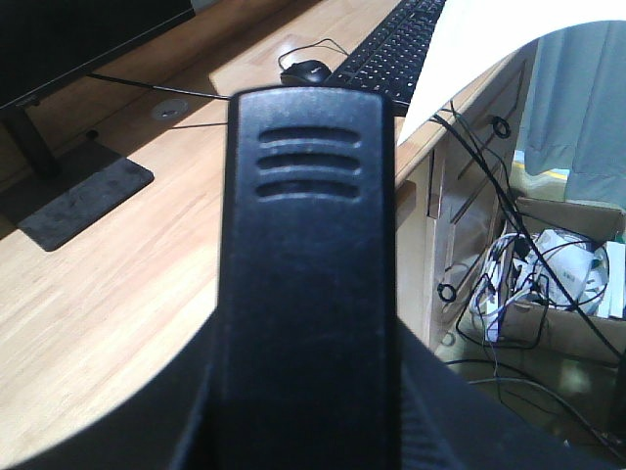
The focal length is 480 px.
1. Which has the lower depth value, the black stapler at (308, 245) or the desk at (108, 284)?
the black stapler
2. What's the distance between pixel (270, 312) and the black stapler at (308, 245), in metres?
0.014 m
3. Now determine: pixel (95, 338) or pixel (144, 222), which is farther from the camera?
pixel (144, 222)
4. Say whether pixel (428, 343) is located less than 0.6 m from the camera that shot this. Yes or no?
no
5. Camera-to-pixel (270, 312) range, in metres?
0.085 m
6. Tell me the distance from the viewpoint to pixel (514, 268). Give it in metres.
1.245 m
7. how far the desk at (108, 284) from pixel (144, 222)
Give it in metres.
0.100 m
